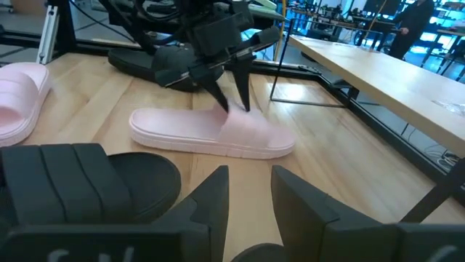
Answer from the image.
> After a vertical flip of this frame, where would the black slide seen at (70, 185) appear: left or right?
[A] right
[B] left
[B] left
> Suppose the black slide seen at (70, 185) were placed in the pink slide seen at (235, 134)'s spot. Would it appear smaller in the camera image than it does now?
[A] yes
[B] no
[A] yes
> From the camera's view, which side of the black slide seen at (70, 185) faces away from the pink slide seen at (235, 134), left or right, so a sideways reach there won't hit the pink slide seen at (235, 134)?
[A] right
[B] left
[B] left
